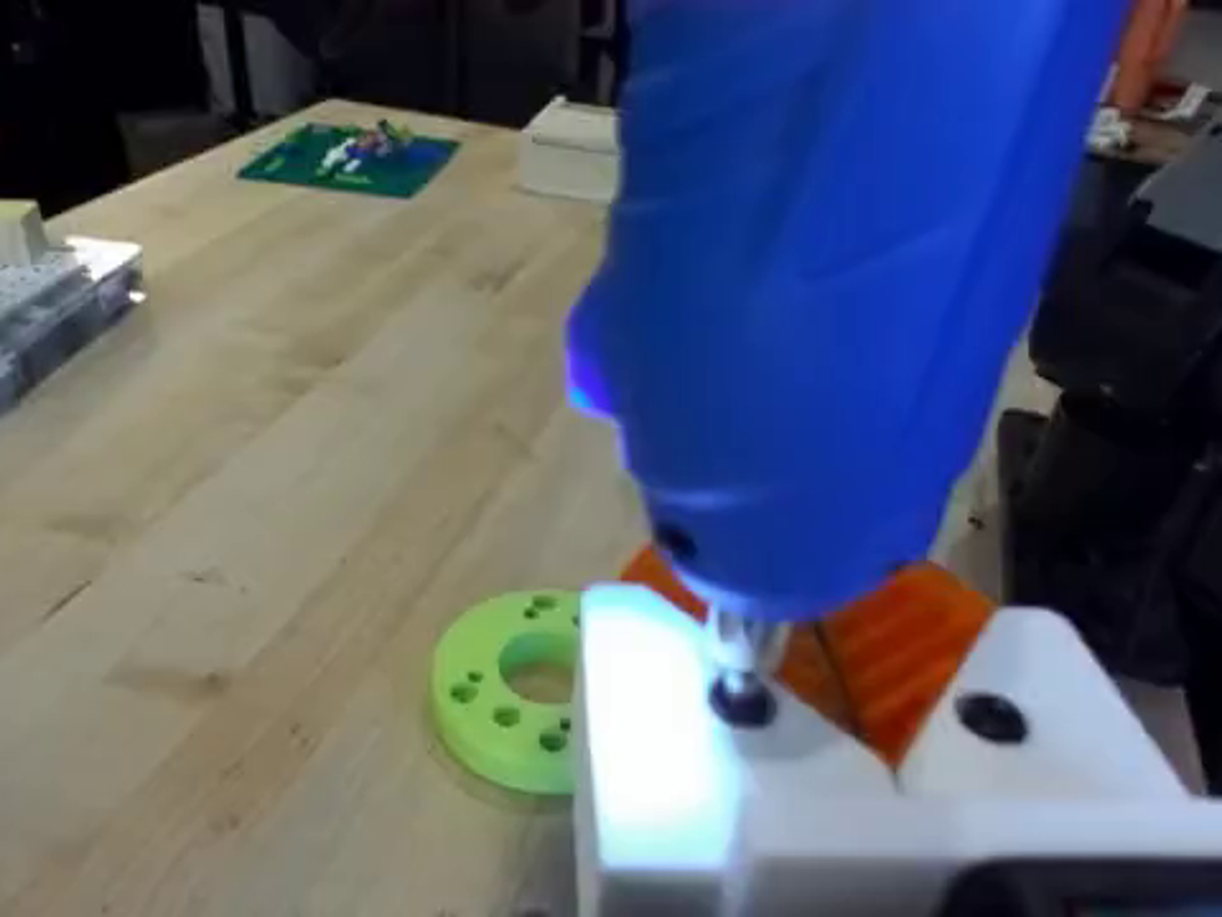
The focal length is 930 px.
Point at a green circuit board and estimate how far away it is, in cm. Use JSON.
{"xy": [350, 159], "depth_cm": 83.2}
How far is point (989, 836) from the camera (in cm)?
6.9
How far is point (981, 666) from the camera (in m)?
0.09
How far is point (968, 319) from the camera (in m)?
0.07
